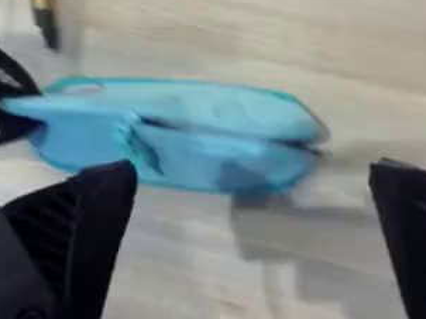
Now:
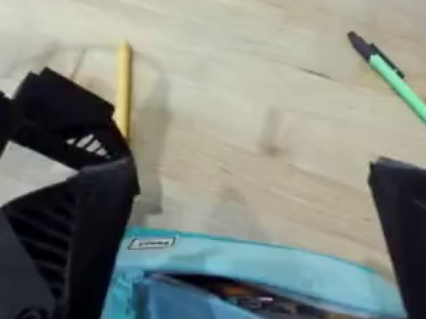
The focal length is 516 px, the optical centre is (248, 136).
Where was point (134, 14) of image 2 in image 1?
out of view
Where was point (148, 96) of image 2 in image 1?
out of view
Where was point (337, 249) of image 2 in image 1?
[260, 72]
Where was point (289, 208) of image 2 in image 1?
[212, 39]
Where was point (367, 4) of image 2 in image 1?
out of view
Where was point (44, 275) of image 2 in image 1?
on the gripper
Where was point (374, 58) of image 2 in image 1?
out of view
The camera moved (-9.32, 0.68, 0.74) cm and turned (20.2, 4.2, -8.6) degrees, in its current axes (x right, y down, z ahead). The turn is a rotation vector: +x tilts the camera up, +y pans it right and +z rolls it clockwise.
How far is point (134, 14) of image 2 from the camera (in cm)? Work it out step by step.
Match in image 1: out of view, so can't triangulate
Depth ≈ 49.9 cm
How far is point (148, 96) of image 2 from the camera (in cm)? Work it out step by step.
Match in image 1: out of view, so can't triangulate
Depth ≈ 46.3 cm
